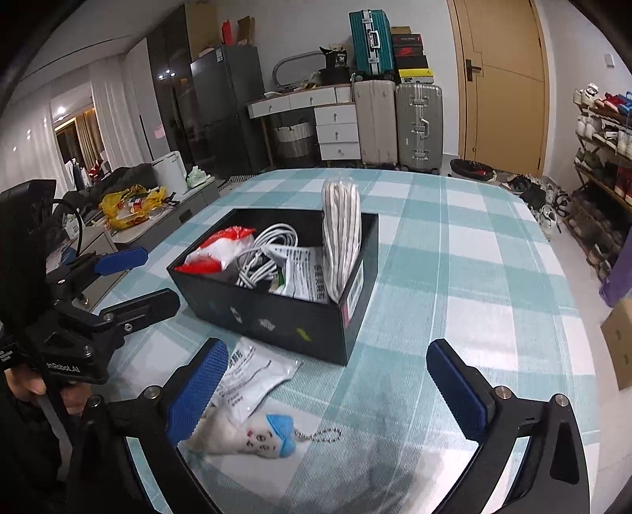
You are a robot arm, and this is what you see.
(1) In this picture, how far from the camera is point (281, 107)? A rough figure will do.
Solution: 66 inches
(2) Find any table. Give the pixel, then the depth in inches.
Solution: (474, 245), 11 inches
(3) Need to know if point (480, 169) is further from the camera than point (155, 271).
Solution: Yes
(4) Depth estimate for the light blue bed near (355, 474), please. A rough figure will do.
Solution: Light blue bed not visible
